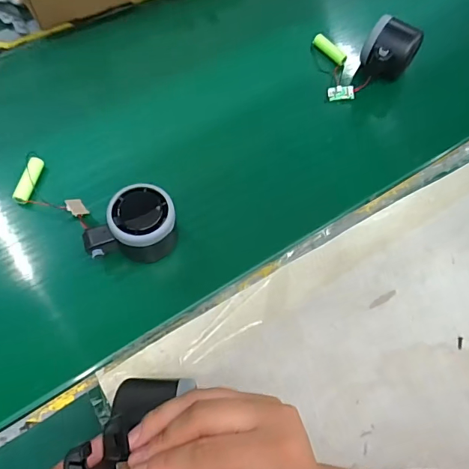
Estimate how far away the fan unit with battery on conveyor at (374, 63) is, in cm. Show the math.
Edge pixels: (327, 59), (422, 32)
Physical size ≈ 11.8 cm
Apparent size = √((422 − 327)² + (59 − 32)²) = 99 px
Focal length ≈ 430 px
Depth = focal length × physical size / apparent size = 430 × 11.8 / 99 = 51.3 cm
